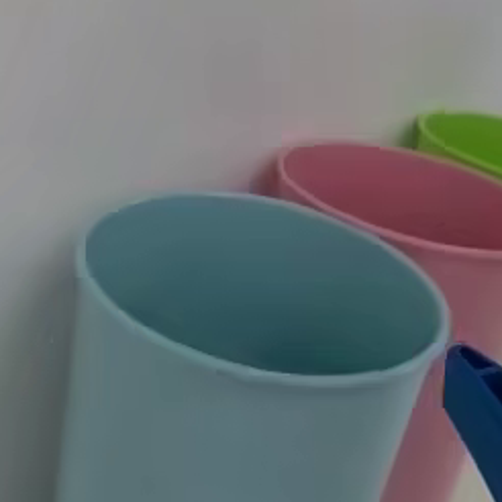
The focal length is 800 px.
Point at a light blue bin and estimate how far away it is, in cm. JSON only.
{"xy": [233, 421], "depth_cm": 29.4}
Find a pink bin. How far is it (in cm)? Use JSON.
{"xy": [482, 298], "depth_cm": 41.7}
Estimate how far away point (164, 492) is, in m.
0.312
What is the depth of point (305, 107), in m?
0.513
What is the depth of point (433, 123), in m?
0.635
